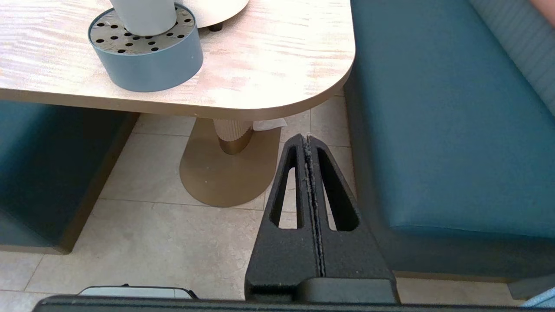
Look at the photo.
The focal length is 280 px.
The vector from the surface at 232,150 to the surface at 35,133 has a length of 60.6 cm.
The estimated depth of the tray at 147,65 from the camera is 29.9 cm.
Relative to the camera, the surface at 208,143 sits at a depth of 117.9 cm.
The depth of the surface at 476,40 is 94.0 cm.
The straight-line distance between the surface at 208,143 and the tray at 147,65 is 89.4 cm.
